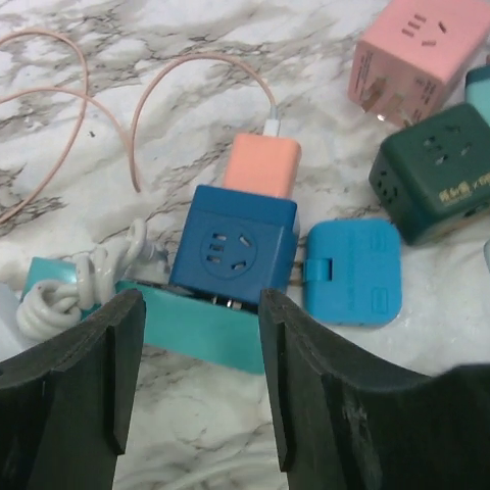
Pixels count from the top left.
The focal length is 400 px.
The sideways direction that takes the gripper away from the dark blue cube adapter at (234, 243) is left.
Best lateral move for the gripper to clear the peach charger block at (263, 163): left.
As the camera sees it, getting the peach charger block at (263, 163) to the flat teal power strip at (215, 332) takes a move of 28 mm left, 95 mm down and 20 mm back.
Vertical direction in the photo, the peach charger block at (263, 163) to the dark blue cube adapter at (234, 243): down.
